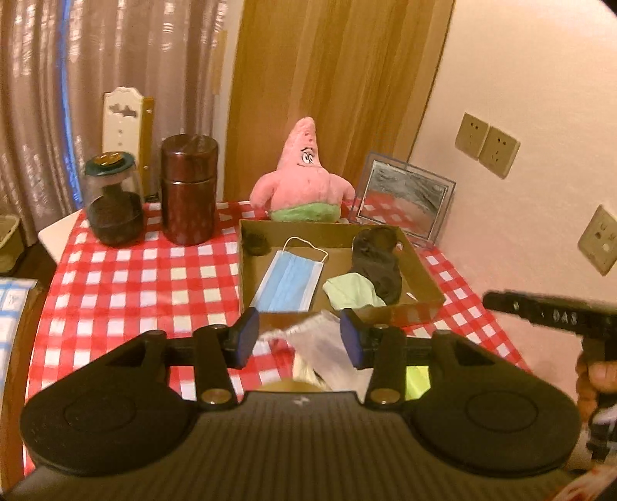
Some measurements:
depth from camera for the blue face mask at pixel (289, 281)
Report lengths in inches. 20.0in.
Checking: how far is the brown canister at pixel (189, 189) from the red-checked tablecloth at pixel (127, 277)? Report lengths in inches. 7.7in.
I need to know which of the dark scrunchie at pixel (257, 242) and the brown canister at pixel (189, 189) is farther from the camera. The dark scrunchie.
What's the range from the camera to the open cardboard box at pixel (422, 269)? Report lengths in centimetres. 51.7cm.
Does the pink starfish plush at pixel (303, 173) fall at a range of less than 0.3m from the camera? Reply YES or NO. NO.
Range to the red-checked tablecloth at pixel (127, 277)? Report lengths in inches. 17.5in.
